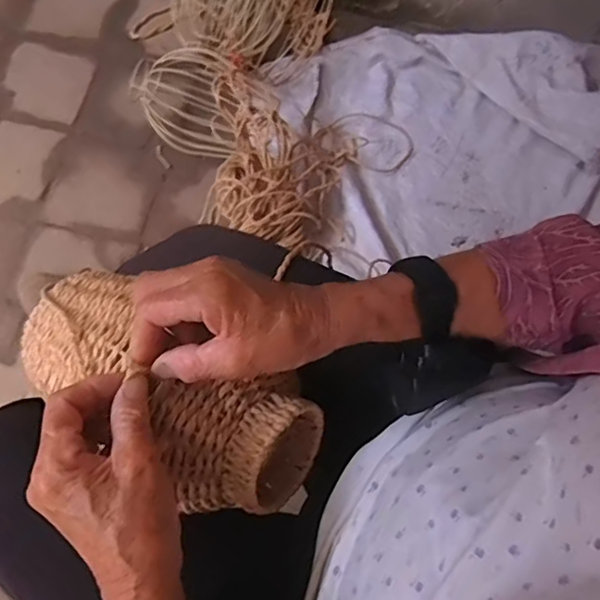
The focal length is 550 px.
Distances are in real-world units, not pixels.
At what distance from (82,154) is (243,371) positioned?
874 millimetres

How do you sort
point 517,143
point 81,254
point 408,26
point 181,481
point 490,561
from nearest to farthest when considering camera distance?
point 490,561 → point 181,481 → point 81,254 → point 517,143 → point 408,26

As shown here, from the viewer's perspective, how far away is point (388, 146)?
114.2 centimetres

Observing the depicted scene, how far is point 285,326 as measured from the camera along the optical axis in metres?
0.33

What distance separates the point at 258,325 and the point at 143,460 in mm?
97

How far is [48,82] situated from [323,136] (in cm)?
59.2

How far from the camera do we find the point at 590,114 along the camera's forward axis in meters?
1.11

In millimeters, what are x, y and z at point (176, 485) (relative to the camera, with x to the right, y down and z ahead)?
(-84, 126, 375)

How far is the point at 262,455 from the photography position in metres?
0.36

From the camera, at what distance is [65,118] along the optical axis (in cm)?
112.6

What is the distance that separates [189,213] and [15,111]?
457 millimetres

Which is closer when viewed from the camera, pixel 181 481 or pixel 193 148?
pixel 181 481

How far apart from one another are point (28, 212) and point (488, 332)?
0.94 meters

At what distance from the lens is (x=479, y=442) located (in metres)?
0.33

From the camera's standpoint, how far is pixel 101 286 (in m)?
0.46

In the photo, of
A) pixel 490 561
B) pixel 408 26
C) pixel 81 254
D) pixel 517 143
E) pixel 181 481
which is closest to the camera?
pixel 490 561

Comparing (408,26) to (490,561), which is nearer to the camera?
(490,561)

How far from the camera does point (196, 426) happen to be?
14.26 inches

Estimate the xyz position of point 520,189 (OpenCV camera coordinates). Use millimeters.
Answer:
(443, -222, 1104)

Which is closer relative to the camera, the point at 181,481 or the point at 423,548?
the point at 423,548

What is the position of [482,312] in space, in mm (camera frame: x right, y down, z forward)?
(120, 8, 361)

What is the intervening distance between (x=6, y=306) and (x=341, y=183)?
2.089 ft

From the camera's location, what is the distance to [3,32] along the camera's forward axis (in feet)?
3.89
